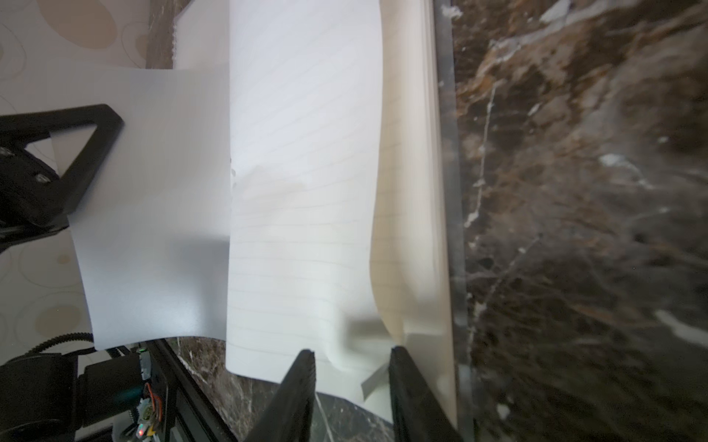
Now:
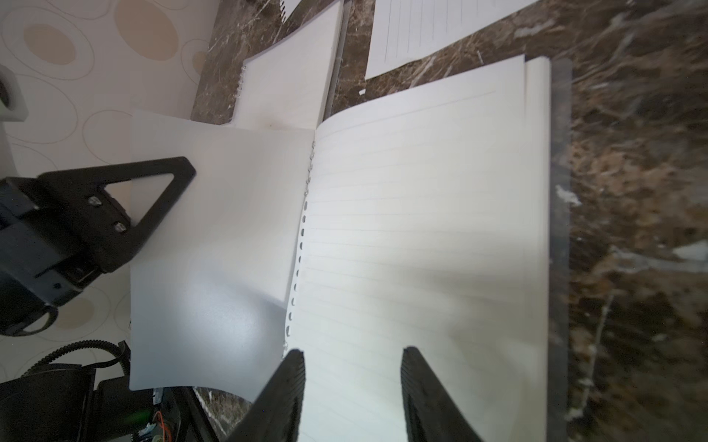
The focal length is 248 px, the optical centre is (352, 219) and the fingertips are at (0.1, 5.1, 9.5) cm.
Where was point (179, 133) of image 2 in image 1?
[102, 79]
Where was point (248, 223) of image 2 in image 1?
[184, 170]
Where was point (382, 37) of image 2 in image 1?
out of view
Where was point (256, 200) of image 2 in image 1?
[189, 146]
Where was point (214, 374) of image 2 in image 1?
[175, 324]
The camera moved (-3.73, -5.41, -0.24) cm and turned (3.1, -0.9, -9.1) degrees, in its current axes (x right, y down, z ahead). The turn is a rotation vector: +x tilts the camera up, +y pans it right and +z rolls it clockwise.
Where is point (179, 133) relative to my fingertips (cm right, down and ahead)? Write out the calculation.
Same point in image 1: (102, 79)
Lens distortion: small
Corrected for the turn = (102, 79) rotated by (-3.1, 0.9, 9.1) degrees = (140, 63)
Shift in y = 63 − 133 = -70 px
Pixels from centre = 63 − 219 = -156 px
Depth = (focal length × move down − pixels from centre × move ahead) / shift = (248 × (-5.41) − (-156) × (-0.24)) / (-70) = (-1341.68 − 37.44) / (-70) = -1379.12 / (-70) = 19.7 cm
Right of the camera ≈ -13.8 cm
Down from the camera ≈ -6.5 cm
Offset = (right, down, depth) − fingertips = (-13.8, -6.5, 19.7) − (0.1, 5.1, 9.5) = (-13.9, -11.6, 10.2) cm
If I closed now, would that point be between the fingertips? no
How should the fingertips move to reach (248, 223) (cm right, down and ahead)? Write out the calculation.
Same point in image 1: (184, 170)
Lens distortion: small
Corrected for the turn = (184, 170) rotated by (-3.1, 0.9, 9.1) degrees = (200, 159)
Shift in y = 159 − 223 = -64 px
Pixels from centre = 159 − 219 = -60 px
Depth = (focal length × move down − pixels from centre × move ahead) / shift = (248 × (-5.41) − (-60) × (-0.24)) / (-64) = (-1341.68 − 14.4) / (-64) = -1356.08 / (-64) = 21.2 cm
Right of the camera = (x − centre x) × depth / focal length = (248 − 352) × 21.2 / 248 = -8.9 cm
Down from the camera = (y − centre y) × depth / focal length = (223 − 219) × 21.2 / 248 = 0.3 cm
Offset = (right, down, depth) − fingertips = (-8.9, 0.3, 21.2) − (0.1, 5.1, 9.5) = (-9.0, -4.8, 11.7) cm
If I closed now, would that point be between the fingertips? no
